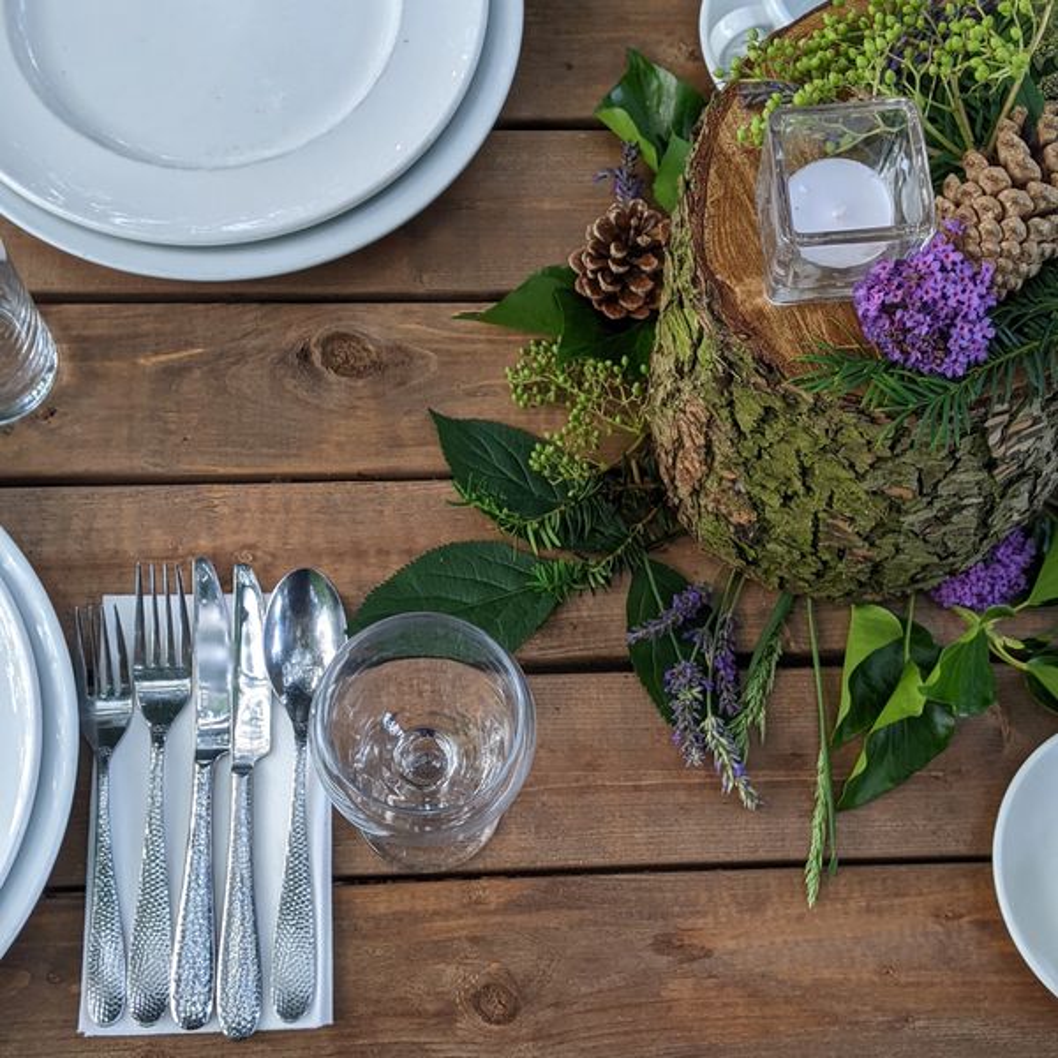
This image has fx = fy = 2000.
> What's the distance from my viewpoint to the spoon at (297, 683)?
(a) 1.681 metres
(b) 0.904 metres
(b)
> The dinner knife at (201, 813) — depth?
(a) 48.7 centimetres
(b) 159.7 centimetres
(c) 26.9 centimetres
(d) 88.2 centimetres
(d)
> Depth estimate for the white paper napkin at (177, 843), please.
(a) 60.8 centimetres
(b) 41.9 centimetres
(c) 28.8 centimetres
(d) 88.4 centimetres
(d)
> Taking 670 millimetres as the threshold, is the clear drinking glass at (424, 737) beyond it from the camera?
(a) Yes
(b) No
(a)
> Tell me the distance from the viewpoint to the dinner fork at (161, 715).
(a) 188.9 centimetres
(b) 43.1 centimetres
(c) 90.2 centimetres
(c)
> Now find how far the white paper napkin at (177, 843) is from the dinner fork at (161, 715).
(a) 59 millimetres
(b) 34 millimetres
(a)
